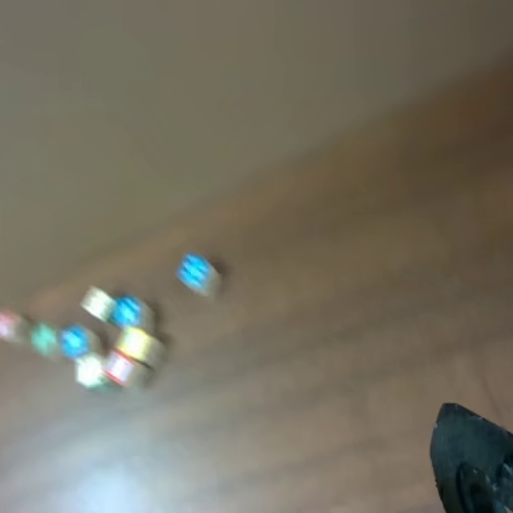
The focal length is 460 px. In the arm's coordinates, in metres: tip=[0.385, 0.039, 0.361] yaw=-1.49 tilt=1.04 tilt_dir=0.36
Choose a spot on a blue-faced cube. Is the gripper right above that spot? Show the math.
Blue-faced cube: pixel (200, 275)
Going straight down, the gripper lands at: (399, 511)
Gap right in the image ≈ -0.171 m
Gap up in the image ≈ 0.244 m
Image right, in the arm's axes = (cos(yaw), sin(yaw)) = (cos(-1.49), sin(-1.49)) = (0.081, -0.997)
Image up, in the arm's axes = (-sin(yaw), cos(yaw)) = (0.997, 0.081)
Move = gap right × image right + gap up × image up = -0.171 × (0.081, -0.997) + 0.244 × (0.997, 0.081) = (0.229, 0.190) m
New position = tip + move = (0.385, 0.039) + (0.229, 0.190) = (0.614, 0.229) m
Length of the move = √(0.229² + 0.190²) = 0.298 m
Lined up (within 0.02 m)? 0.298 ≥ 0.02, so no
